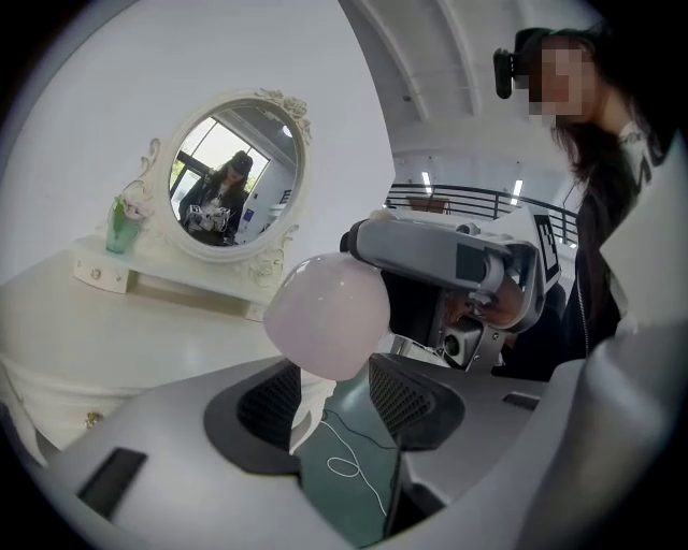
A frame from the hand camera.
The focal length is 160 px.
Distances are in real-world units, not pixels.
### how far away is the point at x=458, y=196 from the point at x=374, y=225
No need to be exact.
395 cm

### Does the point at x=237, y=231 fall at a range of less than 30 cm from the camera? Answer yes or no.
No

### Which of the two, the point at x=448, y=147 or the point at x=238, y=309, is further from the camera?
The point at x=448, y=147

